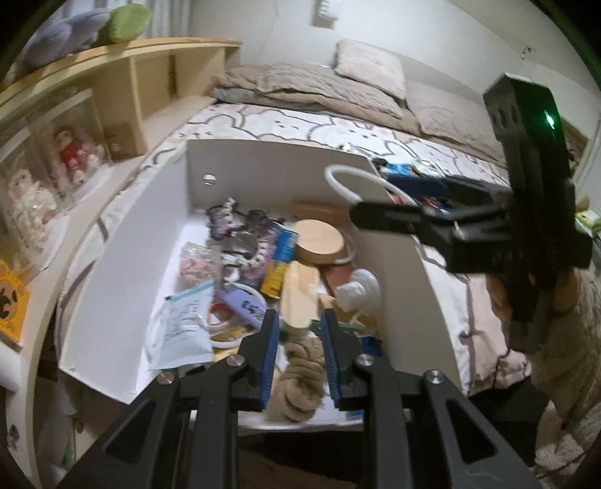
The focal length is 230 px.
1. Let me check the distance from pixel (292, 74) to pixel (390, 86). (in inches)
approximately 19.9 in
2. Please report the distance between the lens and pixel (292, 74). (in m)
approximately 0.741 m
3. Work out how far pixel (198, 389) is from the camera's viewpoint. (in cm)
approximately 6.6 cm
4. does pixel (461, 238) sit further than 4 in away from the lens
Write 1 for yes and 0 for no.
0
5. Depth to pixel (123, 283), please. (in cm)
approximately 16.1 cm
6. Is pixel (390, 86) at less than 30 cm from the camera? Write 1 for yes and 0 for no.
0
